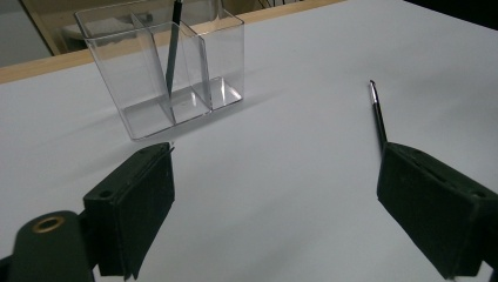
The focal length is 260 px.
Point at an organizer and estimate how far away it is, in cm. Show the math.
Position in the image: (170, 65)
Opposite edges: (104, 77), (242, 25)
Size in the image = √((242 - 104)² + (77 - 25)²) = 147 px
Actual size ≈ 12.3 cm
Distance = focal length × actual size / size in the image = 260 × 12.3 / 147 = 21.8 cm
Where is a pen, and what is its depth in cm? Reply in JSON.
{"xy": [376, 102], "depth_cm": 28.2}
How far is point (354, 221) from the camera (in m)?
0.189
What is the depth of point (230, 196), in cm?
20.3
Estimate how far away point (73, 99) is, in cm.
28.9
